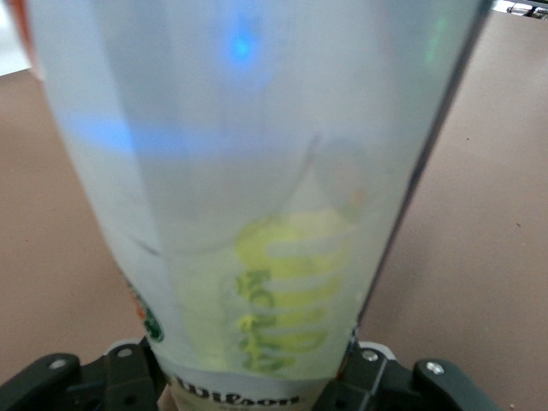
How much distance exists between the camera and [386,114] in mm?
66

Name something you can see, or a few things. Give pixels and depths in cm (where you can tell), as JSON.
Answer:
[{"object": "clear tennis-ball can", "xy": [257, 171]}, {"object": "yellow-green ball", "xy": [286, 292], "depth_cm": 7.6}]

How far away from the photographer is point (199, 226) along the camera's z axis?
2.57 inches

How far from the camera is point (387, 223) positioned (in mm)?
153

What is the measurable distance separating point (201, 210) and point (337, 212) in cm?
2.9

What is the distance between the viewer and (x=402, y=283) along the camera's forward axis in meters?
0.231

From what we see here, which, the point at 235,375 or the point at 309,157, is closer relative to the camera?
the point at 309,157

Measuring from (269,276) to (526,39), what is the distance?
916 mm

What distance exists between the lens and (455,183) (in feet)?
1.050

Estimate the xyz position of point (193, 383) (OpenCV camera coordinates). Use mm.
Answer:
(-25, 52, 98)

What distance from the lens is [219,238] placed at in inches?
2.63

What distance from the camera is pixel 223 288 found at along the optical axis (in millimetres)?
74

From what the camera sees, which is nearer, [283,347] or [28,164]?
[283,347]

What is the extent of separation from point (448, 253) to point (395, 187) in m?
0.203

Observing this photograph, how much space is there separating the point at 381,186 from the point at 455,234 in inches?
9.03

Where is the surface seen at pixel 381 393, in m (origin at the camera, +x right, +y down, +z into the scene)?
(0.032, 0.056, 0.101)

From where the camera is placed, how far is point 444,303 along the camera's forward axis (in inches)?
8.75

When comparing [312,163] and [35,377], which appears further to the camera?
[35,377]
